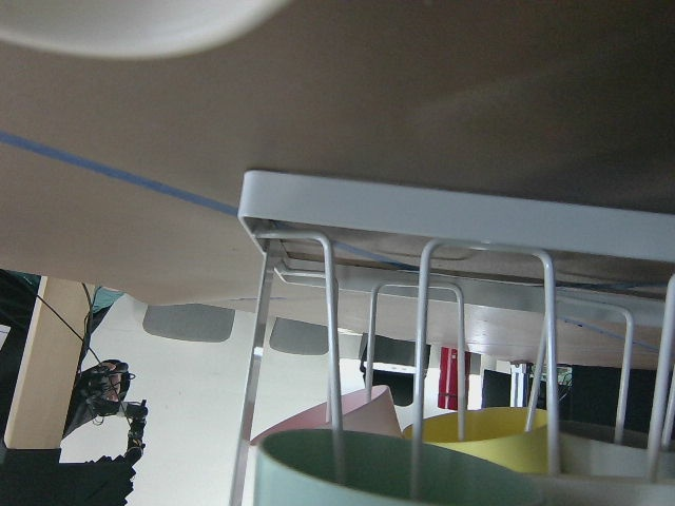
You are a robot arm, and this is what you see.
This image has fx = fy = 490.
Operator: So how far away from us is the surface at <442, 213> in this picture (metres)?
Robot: about 0.143 metres
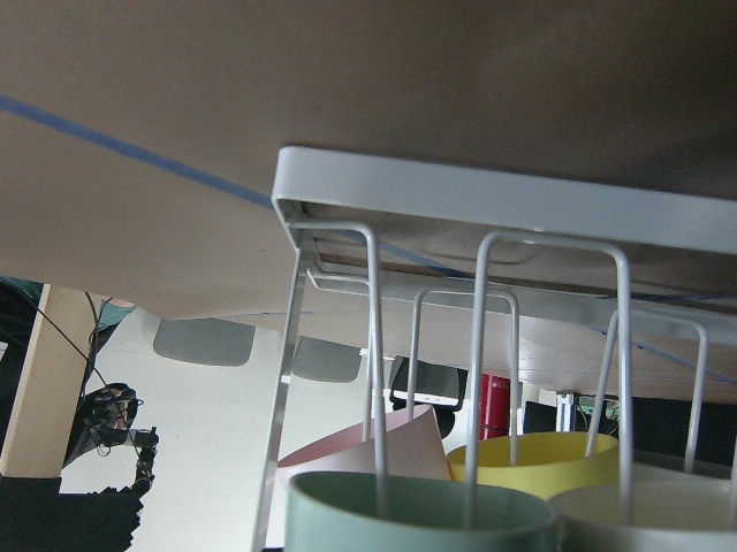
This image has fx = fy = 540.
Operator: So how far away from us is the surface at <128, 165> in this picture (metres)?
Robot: about 0.171 metres
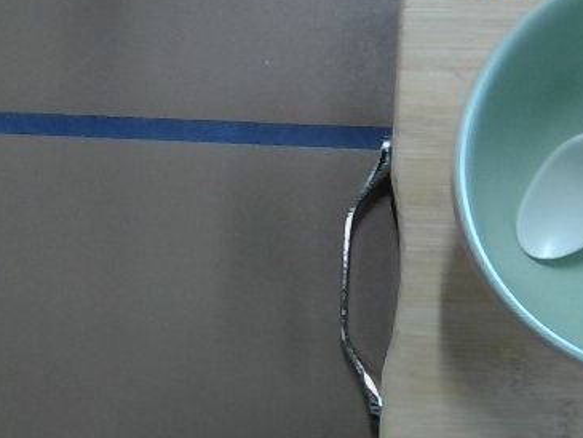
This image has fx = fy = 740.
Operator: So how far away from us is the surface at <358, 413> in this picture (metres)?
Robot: about 0.305 metres
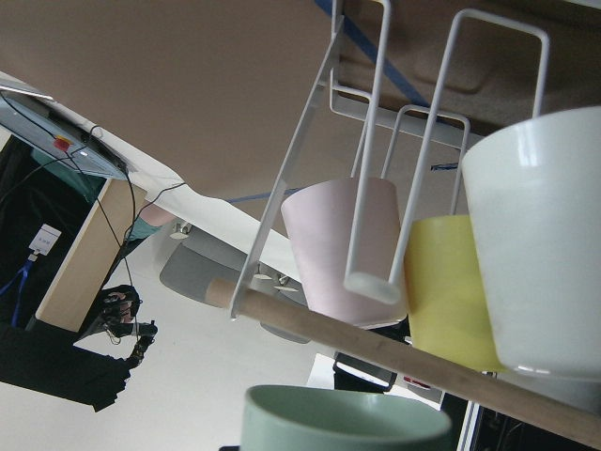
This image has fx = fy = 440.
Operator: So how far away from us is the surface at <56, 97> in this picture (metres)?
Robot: about 0.503 metres
